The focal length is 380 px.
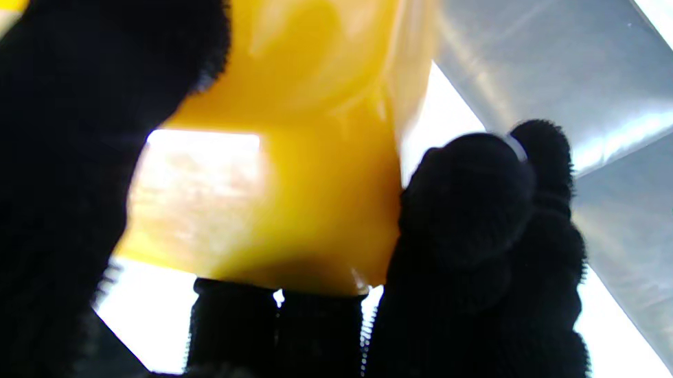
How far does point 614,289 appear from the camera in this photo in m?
0.514

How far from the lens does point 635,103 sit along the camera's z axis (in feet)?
1.402

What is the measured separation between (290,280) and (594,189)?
0.484m

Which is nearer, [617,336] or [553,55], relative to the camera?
[553,55]

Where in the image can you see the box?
(305, 150)

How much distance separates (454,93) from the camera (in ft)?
1.592

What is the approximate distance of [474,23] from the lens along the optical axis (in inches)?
17.70

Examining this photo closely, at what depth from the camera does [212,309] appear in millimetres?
118

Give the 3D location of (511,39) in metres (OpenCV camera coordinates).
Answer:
(0.199, -0.171, 0.444)

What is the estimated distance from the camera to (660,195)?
1.493ft

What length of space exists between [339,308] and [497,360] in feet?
0.160

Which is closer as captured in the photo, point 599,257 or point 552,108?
point 552,108

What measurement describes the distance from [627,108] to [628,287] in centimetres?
24.0

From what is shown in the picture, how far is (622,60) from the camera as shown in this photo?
0.418m

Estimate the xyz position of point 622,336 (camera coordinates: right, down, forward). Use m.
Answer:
(0.399, 0.207, 0.538)

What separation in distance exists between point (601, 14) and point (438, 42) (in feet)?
0.540

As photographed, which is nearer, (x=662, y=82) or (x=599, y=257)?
(x=662, y=82)

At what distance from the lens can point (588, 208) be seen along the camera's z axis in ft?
1.588
